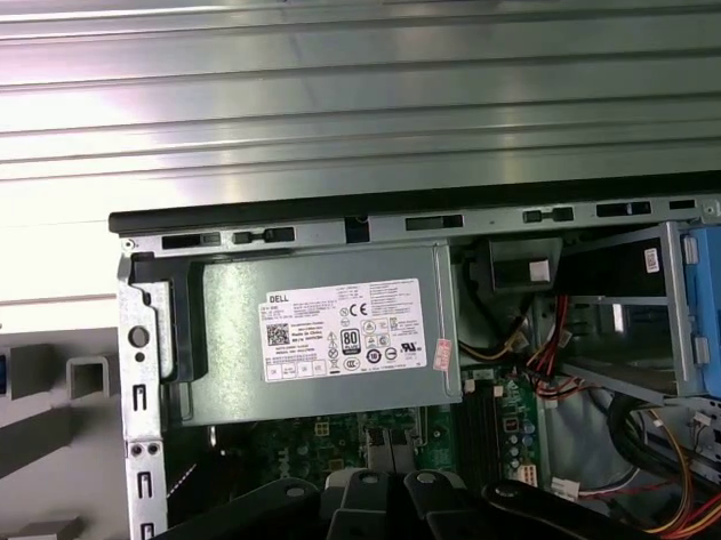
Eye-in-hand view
(1) What is the distance between the camera and the spot at x=173, y=258?
Solution: 20.5cm
(2) In the actual world, the spot at x=434, y=167 is how far from the spot at x=494, y=401?
Solution: 19.7cm
(3) Checking: how far is the spot at x=18, y=486 from my camera right now?
Solution: 34.9cm
(4) Looking at this photo, is the spot at x=494, y=401 or the spot at x=192, y=348 farther from where the picture was taken?
Solution: the spot at x=494, y=401
(5) What distance is the spot at x=434, y=167 from the camera at?
Solution: 38.4cm
(6) How far off is the spot at x=18, y=486 from the spot at x=192, y=348?
Solution: 27.7cm
(7) Has the spot at x=631, y=110 got more than 31cm of space between it and the camera?
Solution: yes
(8) Say whether the spot at x=82, y=303 is located less than 66cm from the camera that shot this.
Solution: yes
